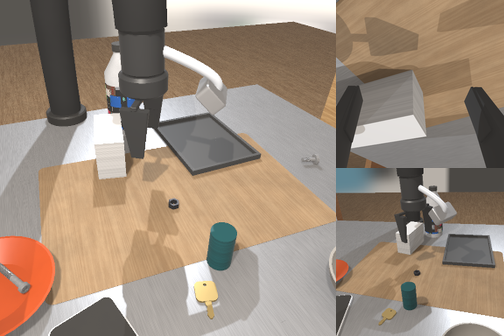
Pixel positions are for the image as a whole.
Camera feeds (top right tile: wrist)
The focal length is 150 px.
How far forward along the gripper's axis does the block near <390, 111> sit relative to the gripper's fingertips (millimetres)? About 17 millimetres, forward only.
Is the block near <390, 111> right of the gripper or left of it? Left, no doubt.
